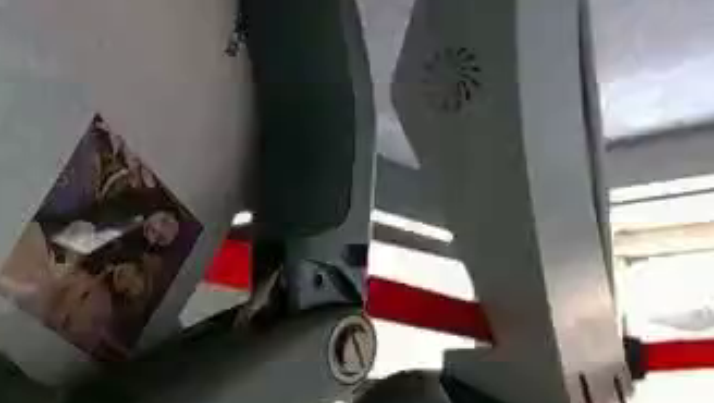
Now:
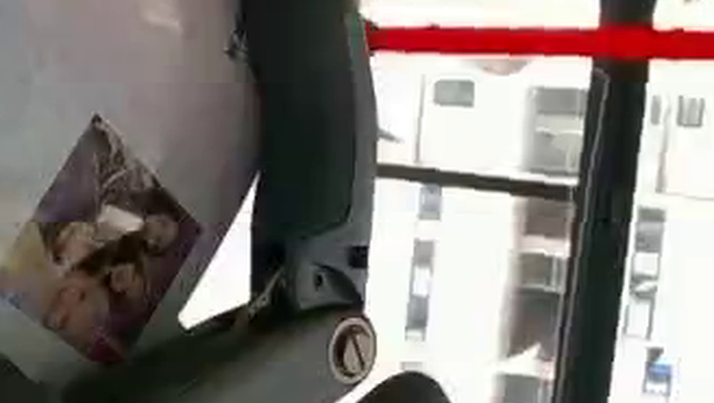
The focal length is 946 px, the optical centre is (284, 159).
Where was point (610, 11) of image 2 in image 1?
out of view
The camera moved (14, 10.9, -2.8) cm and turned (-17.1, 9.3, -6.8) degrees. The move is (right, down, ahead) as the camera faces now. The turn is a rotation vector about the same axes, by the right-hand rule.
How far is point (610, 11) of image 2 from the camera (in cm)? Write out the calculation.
Same point in image 1: out of view, so can't triangulate
Estimated depth ~ 353.0 cm
